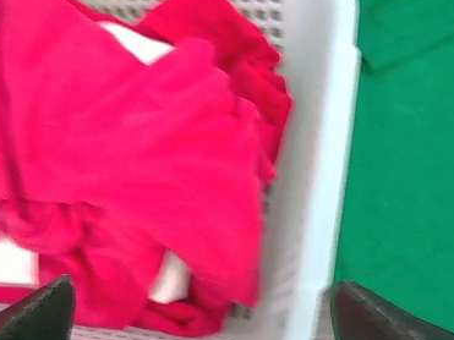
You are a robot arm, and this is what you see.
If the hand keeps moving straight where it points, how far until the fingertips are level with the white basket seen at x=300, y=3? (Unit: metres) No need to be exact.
0.23 m
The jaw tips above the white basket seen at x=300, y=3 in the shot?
no
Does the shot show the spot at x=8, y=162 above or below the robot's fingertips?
above
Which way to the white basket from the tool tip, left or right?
right
